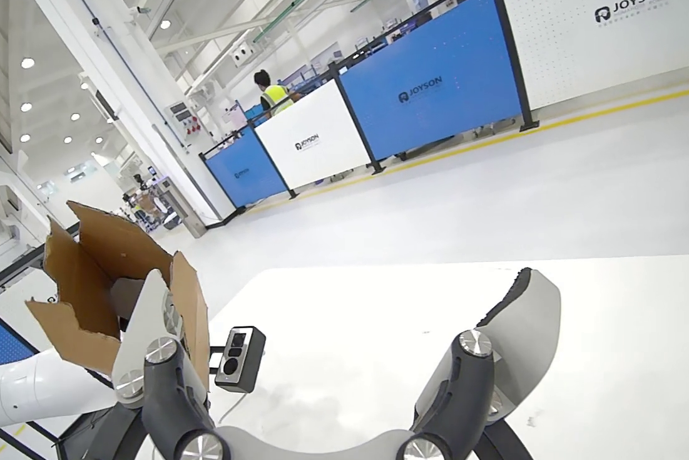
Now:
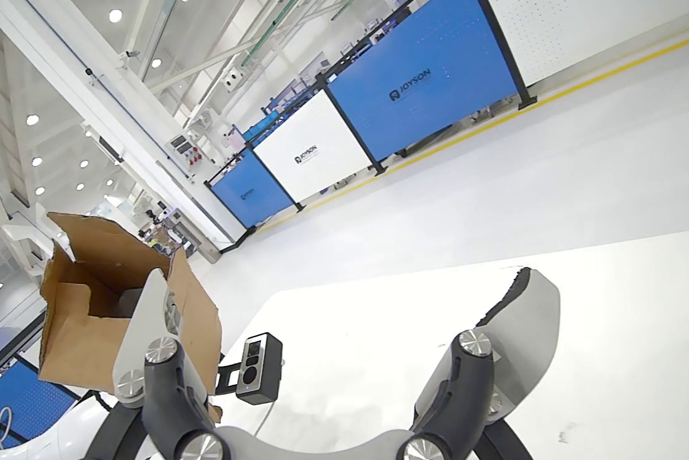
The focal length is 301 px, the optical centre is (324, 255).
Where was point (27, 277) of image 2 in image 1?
[0, 226]
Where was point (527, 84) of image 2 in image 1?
[532, 108]
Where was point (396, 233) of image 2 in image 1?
[386, 232]
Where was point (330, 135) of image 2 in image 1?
[334, 126]
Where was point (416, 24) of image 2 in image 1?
[434, 31]
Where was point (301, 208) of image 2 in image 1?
[294, 195]
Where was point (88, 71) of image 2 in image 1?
[95, 21]
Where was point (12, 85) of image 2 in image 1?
[13, 24]
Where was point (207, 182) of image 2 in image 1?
[202, 154]
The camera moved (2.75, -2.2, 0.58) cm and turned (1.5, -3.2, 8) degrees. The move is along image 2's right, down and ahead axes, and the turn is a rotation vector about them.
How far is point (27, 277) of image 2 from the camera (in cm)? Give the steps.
In image 1: (0, 226)
Lens distortion: too large to triangulate
Depth ≈ 488.3 cm
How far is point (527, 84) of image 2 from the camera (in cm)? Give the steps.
In image 1: (532, 108)
Lens distortion: too large to triangulate
Depth ≈ 208.8 cm
